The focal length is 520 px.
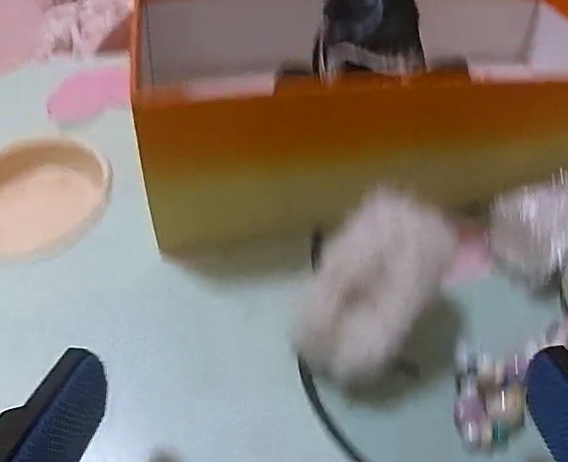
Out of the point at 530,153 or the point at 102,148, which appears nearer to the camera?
the point at 530,153

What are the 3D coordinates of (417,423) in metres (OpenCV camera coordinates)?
(0.038, 0.057, 0.142)

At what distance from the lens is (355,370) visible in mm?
138

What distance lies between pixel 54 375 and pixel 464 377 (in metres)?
0.118

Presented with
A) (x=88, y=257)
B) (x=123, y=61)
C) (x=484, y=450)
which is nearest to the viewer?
(x=484, y=450)

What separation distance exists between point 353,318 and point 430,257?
0.087 feet

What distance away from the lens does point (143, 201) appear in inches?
8.05

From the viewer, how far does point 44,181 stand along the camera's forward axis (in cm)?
22.2

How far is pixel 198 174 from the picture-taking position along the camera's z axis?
0.158m

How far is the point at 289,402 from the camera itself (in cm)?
14.7

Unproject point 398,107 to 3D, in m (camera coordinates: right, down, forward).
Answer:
(0.035, -0.038, 0.155)

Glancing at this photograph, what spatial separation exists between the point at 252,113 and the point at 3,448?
108 mm

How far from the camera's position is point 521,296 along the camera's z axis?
173mm

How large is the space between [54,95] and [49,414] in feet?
0.718

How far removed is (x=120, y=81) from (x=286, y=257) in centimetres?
15.2

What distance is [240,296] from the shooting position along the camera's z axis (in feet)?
0.569

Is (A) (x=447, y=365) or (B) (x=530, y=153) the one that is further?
(B) (x=530, y=153)

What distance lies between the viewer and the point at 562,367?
9.3 cm

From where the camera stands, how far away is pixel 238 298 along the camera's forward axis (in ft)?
0.569

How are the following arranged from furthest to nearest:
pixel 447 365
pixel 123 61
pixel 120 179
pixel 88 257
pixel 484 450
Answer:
pixel 123 61, pixel 120 179, pixel 88 257, pixel 447 365, pixel 484 450

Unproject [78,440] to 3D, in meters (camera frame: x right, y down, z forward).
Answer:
(-0.044, 0.044, 0.097)

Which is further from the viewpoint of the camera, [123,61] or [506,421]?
[123,61]
